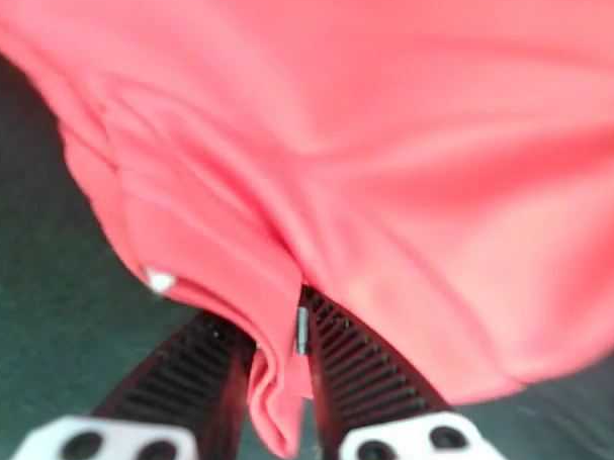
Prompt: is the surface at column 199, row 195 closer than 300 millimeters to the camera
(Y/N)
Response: Y

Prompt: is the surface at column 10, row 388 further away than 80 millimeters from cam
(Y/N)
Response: Y

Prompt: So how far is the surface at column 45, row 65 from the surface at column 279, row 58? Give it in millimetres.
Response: 60 millimeters

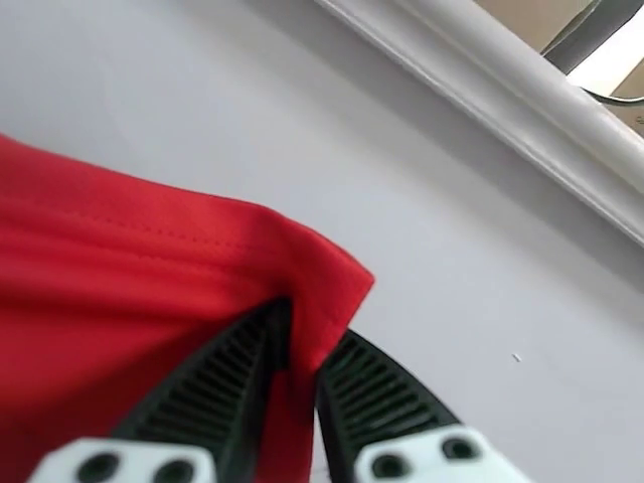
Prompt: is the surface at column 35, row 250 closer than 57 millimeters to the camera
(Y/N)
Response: N

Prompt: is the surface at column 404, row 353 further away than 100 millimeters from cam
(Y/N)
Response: Y

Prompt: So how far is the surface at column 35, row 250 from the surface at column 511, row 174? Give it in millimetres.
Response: 204 millimeters

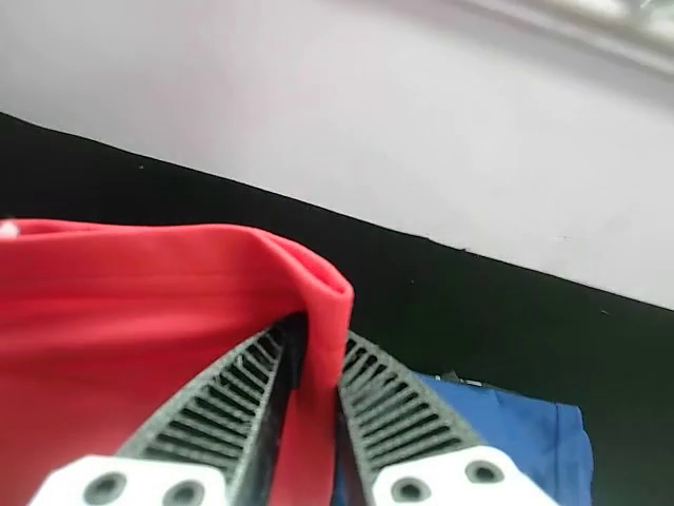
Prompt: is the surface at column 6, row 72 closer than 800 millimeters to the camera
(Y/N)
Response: Y

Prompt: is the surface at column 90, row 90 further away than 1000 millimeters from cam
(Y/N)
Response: N

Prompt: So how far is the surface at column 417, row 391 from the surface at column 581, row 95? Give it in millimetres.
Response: 325 millimeters

